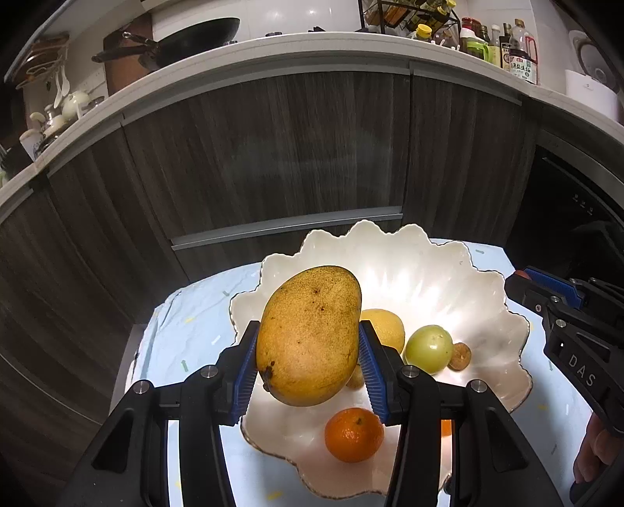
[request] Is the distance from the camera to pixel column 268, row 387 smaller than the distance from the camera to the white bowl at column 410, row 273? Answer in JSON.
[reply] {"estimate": true}
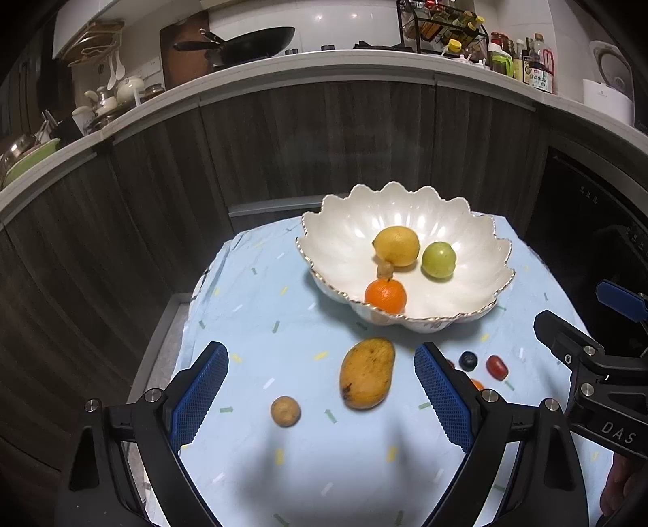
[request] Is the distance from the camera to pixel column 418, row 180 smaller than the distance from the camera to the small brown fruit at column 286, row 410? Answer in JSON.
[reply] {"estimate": false}
